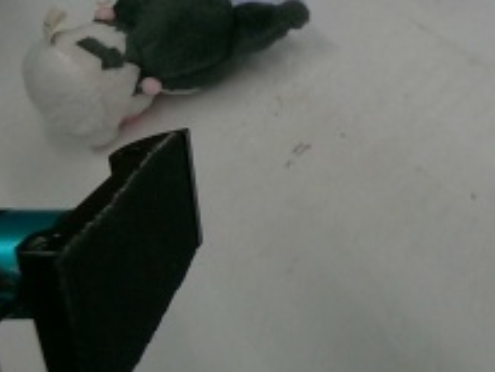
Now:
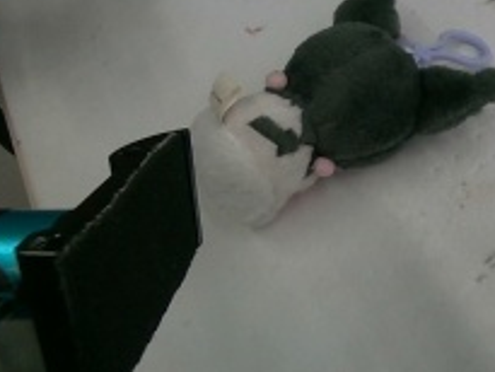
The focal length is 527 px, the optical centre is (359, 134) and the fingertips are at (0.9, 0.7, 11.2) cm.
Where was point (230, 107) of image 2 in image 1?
[58, 30]
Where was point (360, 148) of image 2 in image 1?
[181, 66]
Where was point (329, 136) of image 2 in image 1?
[152, 55]
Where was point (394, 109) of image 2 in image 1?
[206, 30]
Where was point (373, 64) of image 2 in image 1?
out of view
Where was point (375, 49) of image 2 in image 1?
out of view
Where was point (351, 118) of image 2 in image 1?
[168, 37]
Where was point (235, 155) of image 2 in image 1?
[63, 69]
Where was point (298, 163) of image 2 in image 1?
[124, 77]
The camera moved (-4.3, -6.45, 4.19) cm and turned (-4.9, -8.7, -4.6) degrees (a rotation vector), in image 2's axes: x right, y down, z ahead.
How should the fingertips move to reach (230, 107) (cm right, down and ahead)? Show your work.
In image 1: (58, 30)
Lens distortion: small
Without the rotation = (58, 30) rotated by (4.9, 8.7, 4.6) degrees = (161, -29)
Shift in y = -29 − 107 = -136 px
Pixels from centre = -29 − 134 = -163 px
Depth = (focal length × move down − pixels from centre × move ahead) / shift = (527 × (-6.45) − (-163) × 4.19) / (-136) = (-3399.15 − (-682.97)) / (-136) = -2716.18 / (-136) = 20.0 cm
Right of the camera = (x − centre x) × depth / focal length = (230 − 359) × 20.0 / 527 = -4.9 cm
Down from the camera = (y − centre y) × depth / focal length = (107 − 134) × 20.0 / 527 = -1.0 cm
Offset = (right, down, depth) − fingertips = (-4.9, -1.0, 20.0) − (0.9, 0.7, 11.2) = (-5.8, -1.7, 8.8) cm
Between the fingers? no
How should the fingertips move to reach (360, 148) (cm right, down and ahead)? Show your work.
In image 1: (181, 66)
Lens distortion: small
Without the rotation = (181, 66) rotated by (4.9, 8.7, 4.6) degrees = (272, 12)
Shift in y = 12 − 148 = -136 px
Pixels from centre = 12 − 134 = -122 px
Depth = (focal length × move down − pixels from centre × move ahead) / shift = (527 × (-6.45) − (-122) × 4.19) / (-136) = (-3399.15 − (-511.18)) / (-136) = -2887.97 / (-136) = 21.2 cm
Right of the camera = (x − centre x) × depth / focal length = (360 − 359) × 21.2 / 527 = 0.0 cm
Down from the camera = (y − centre y) × depth / focal length = (148 − 134) × 21.2 / 527 = 0.6 cm
Offset = (right, down, depth) − fingertips = (0.0, 0.6, 21.2) − (0.9, 0.7, 11.2) = (-0.9, -0.1, 10.0) cm
Between the fingers? no
